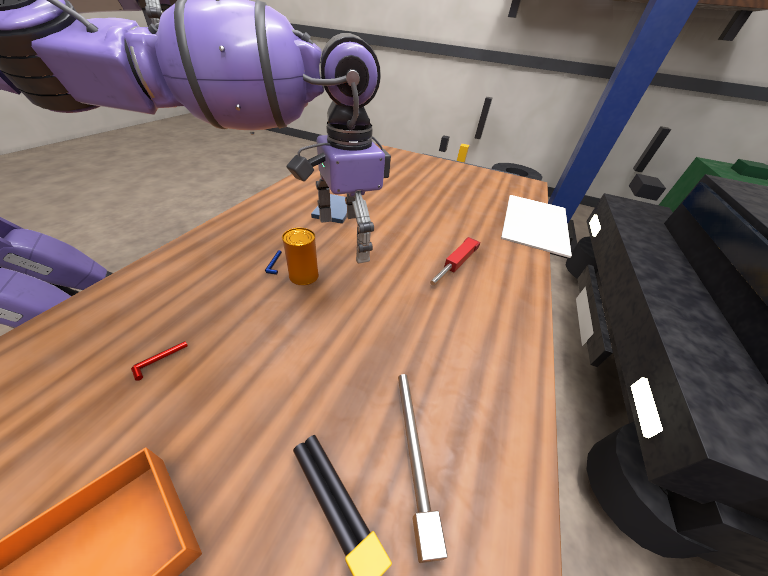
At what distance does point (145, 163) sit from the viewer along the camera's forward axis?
2.894 m

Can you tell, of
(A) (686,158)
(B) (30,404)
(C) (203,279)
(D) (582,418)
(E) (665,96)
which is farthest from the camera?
(A) (686,158)

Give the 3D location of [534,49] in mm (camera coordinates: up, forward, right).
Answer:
(2048, 2506, 1292)

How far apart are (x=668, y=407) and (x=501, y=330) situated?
0.704m

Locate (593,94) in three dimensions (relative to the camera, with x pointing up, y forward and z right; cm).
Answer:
(168.2, 253.8, 182.1)

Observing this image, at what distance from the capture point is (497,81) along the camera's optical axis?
8.961 ft

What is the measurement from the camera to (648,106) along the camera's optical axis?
245.5cm

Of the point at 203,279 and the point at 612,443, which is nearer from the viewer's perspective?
the point at 203,279

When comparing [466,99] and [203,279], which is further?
[466,99]

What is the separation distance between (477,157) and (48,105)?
3.409 meters

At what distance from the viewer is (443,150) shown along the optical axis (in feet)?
7.301

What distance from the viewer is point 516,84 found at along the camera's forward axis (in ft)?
8.833

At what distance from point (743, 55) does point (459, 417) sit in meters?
3.545

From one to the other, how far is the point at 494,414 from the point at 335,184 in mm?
407

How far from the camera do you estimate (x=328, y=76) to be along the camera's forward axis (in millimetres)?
336

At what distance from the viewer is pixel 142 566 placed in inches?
11.30

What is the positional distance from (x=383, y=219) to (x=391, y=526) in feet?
2.225

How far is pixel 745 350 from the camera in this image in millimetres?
946

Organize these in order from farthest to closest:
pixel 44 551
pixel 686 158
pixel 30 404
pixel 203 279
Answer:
pixel 686 158 → pixel 203 279 → pixel 30 404 → pixel 44 551

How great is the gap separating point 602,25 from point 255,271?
3277mm

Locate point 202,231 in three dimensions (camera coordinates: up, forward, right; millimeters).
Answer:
(137, 708, -440)

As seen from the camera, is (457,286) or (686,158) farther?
(686,158)

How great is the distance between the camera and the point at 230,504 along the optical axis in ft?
1.087
